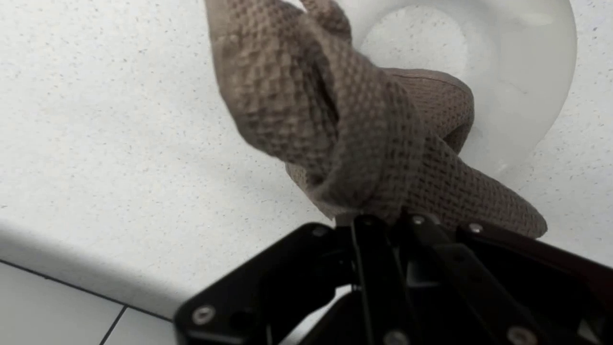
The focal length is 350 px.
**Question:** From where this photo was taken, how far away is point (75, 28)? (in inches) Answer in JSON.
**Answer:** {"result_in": 13.7}

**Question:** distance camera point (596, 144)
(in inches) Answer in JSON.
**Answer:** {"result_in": 14.6}

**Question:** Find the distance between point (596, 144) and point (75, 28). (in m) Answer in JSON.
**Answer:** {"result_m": 0.550}

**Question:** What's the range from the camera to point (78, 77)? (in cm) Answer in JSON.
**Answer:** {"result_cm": 37.3}

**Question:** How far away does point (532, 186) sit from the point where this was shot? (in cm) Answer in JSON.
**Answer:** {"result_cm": 39.8}

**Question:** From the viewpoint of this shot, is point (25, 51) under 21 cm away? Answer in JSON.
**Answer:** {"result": false}

